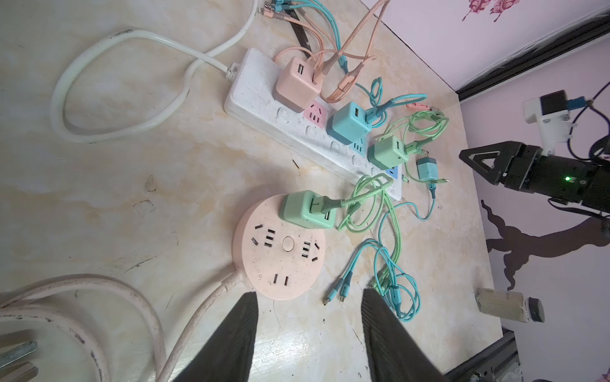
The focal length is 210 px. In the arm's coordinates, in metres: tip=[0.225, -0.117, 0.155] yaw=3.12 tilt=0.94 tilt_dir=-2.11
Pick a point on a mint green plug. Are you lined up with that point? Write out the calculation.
Mint green plug: pixel (299, 212)
Spot straight below the gripper: (228, 279)
Gap right in the image ≈ 0.043 m
Gap up in the image ≈ 0.054 m
Image right, in the arm's axes = (cos(yaw), sin(yaw)) = (cos(3.12), sin(3.12)) = (-1.000, 0.022)
Image up, in the arm's axes = (-sin(yaw), cos(yaw)) = (-0.022, -1.000)
Move = gap right × image right + gap up × image up = 0.043 × (-1.000, 0.022) + 0.054 × (-0.022, -1.000) = (-0.044, -0.053) m
New position = tip + move = (0.225, -0.117) + (-0.044, -0.053) = (0.181, -0.170) m
Distance to move = √((-0.044)² + (-0.053)²) = 0.069 m
Lined up (within 0.02 m)? 0.069 ≥ 0.02, so no
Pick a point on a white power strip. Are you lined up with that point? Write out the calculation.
White power strip: pixel (251, 104)
Spot straight below the gripper: (228, 279)
Gap right in the image ≈ 0.000 m
Gap up in the image ≈ 0.166 m
Image right, in the arm's axes = (cos(yaw), sin(yaw)) = (cos(3.12), sin(3.12)) = (-1.000, 0.022)
Image up, in the arm's axes = (-sin(yaw), cos(yaw)) = (-0.022, -1.000)
Move = gap right × image right + gap up × image up = 0.000 × (-1.000, 0.022) + 0.166 × (-0.022, -1.000) = (-0.004, -0.166) m
New position = tip + move = (0.225, -0.117) + (-0.004, -0.166) = (0.221, -0.283) m
Distance to move = √((-0.004)² + (-0.166)²) = 0.166 m
Lined up (within 0.02 m)? 0.166 ≥ 0.02, so no
